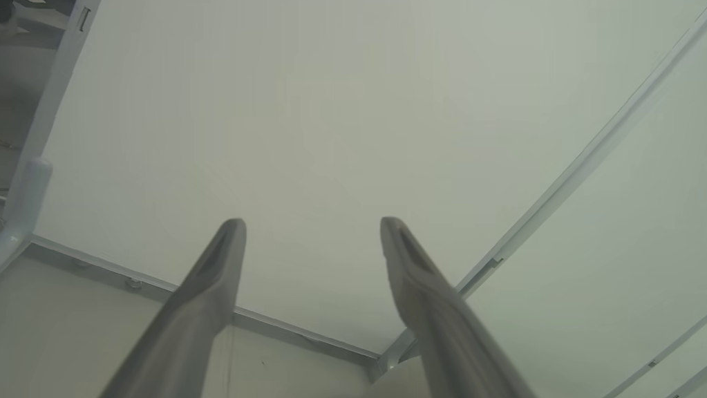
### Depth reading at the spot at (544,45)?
68.8 cm

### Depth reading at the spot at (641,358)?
137.0 cm

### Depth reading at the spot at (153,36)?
49.6 cm

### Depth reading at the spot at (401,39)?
60.8 cm

